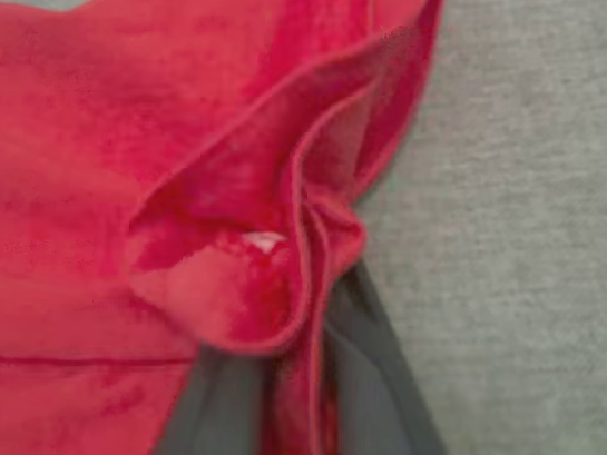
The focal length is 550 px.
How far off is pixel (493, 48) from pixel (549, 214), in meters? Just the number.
0.039

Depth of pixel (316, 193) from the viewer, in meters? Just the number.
0.090

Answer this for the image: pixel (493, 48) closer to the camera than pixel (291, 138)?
no

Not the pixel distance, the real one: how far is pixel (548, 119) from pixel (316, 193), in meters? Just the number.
0.048

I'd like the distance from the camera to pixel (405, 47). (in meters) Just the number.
0.099

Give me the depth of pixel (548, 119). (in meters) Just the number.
0.101

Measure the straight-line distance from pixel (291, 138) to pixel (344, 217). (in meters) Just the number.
0.016

